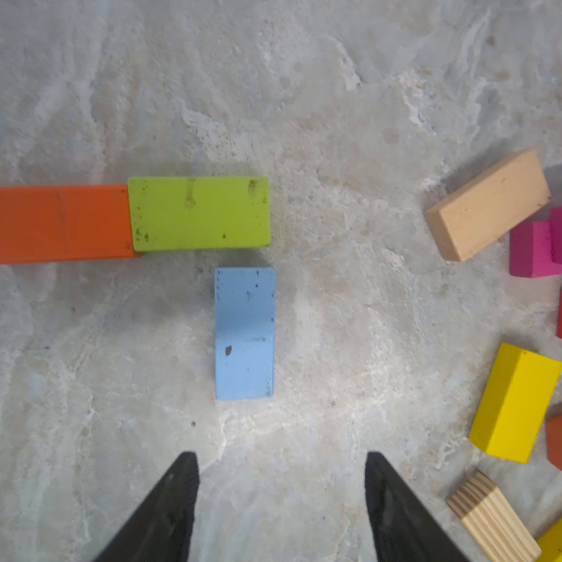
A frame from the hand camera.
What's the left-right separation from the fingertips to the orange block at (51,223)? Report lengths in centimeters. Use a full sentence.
The arm's lateral step to align the jaws with the orange block at (51,223) is 9.7 cm to the left.

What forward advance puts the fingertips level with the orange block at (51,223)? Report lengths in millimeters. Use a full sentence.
Measured along the approach axis, the fingertips are short of the orange block at (51,223) by 67 mm.

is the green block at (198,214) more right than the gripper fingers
nope

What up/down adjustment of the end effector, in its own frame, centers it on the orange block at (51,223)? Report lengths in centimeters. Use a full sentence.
For the arm to point straight at the orange block at (51,223), its up/down shift in the end effector's frame is 5.0 cm up.

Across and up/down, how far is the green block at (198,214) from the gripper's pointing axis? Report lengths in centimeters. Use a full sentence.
The alignment correction needed for the green block at (198,214) in gripper coordinates is 3.7 cm to the left and 5.2 cm up.

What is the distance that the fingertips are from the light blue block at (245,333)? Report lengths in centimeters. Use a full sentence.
From the end effector fingertips to the light blue block at (245,333) it is 6.4 cm.

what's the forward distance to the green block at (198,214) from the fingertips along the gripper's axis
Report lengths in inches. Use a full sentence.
Measured along the approach axis, the fingertips are short of the green block at (198,214) by 3.0 in.

